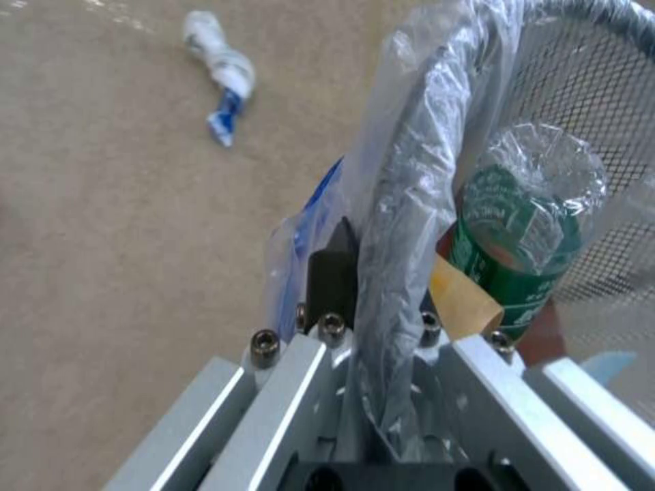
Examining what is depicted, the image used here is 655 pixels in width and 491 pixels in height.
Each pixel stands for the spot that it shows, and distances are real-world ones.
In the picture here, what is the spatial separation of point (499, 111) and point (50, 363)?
481mm

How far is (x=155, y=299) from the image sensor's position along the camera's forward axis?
0.44m

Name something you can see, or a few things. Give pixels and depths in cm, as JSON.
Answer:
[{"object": "green-labelled bottle", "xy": [525, 246], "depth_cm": 13.9}]

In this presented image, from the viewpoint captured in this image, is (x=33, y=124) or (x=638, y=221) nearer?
(x=638, y=221)

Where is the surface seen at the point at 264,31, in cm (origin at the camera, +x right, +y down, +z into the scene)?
(-13.4, -33.0, 68.8)

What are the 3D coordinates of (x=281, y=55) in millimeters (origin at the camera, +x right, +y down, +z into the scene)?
(-97, -287, 679)

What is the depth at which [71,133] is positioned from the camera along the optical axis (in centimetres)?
48.2

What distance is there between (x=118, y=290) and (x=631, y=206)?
1.648ft

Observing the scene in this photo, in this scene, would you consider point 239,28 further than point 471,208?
Yes

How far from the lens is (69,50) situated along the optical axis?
52.8 cm

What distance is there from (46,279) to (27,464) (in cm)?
15.7

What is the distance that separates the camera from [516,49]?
0.398ft

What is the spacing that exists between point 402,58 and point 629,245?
0.509 feet

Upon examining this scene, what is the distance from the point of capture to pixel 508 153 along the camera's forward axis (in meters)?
0.14

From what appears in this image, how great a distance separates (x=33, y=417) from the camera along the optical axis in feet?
1.17

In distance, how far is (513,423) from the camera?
64 mm

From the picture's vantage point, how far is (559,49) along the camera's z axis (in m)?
0.13

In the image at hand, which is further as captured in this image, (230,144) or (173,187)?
(230,144)
